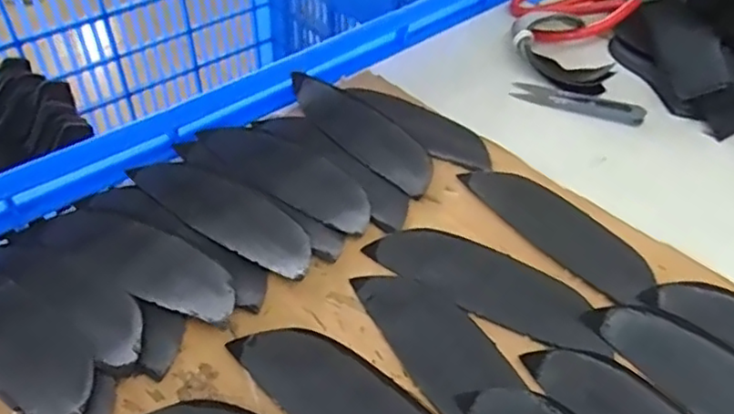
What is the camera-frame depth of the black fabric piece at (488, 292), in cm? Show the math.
Opposite edges: (367, 247), (612, 352)
True size across the view ~ 15.4 cm
Size in the image = sqrt((612 - 367)**2 + (352 - 247)**2) = 267 px
Focal length ~ 630 px
Distance from the camera = focal length * true size / size in the image = 630 * 15.4 / 267 = 36.3 cm
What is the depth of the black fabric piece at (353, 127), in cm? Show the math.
Opposite edges: (292, 83), (430, 179)
True size across the view ~ 12.1 cm
Size in the image = sqrt((430 - 292)**2 + (179 - 83)**2) = 168 px
Distance from the camera = focal length * true size / size in the image = 630 * 12.1 / 168 = 45.4 cm
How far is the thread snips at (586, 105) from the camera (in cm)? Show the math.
Opposite edges: (514, 87), (645, 116)
True size across the view ~ 10.7 cm
Size in the image = sqrt((645 - 514)**2 + (116 - 87)**2) = 134 px
Distance from the camera = focal length * true size / size in the image = 630 * 10.7 / 134 = 50.3 cm
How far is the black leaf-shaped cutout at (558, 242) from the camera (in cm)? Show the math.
Opposite edges: (460, 175), (636, 303)
True size across the view ~ 13.7 cm
Size in the image = sqrt((636 - 460)**2 + (303 - 175)**2) = 218 px
Distance from the camera = focal length * true size / size in the image = 630 * 13.7 / 218 = 39.6 cm
